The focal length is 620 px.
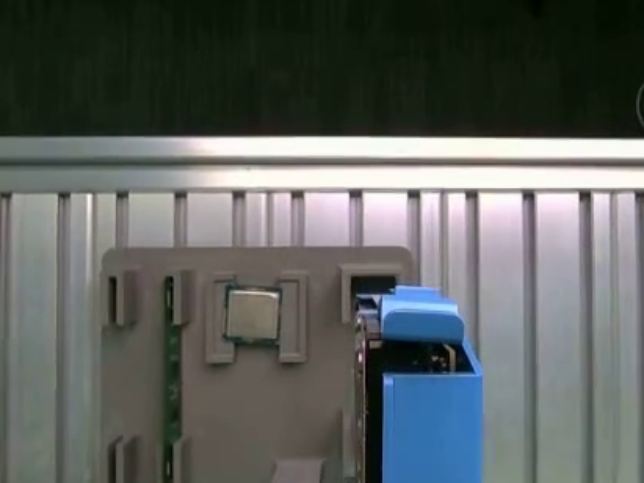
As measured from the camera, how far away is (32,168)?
0.436 m

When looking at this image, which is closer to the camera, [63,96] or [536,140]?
[536,140]

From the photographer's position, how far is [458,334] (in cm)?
12.9

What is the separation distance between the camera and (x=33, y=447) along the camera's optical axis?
426mm

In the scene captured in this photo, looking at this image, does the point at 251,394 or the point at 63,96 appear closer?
the point at 251,394

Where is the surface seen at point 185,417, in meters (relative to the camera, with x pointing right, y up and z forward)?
(-0.089, -0.117, 0.416)

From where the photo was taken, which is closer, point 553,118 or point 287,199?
point 287,199

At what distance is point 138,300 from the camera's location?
0.418 m

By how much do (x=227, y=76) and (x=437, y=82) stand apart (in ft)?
1.362

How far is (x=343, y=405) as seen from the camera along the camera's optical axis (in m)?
0.410

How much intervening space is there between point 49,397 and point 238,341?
136mm

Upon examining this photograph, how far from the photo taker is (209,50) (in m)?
1.243

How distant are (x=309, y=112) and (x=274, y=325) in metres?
0.881

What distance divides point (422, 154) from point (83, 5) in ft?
3.541

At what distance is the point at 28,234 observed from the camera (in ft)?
1.415

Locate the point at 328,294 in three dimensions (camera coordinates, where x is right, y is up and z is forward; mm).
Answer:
(5, -35, 414)

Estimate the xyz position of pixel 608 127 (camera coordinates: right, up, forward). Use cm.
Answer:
(57.8, 22.9, 120.5)

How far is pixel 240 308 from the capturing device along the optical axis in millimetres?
404

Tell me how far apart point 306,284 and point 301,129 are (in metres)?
0.857

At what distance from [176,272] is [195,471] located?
0.134 meters

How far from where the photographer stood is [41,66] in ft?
4.148
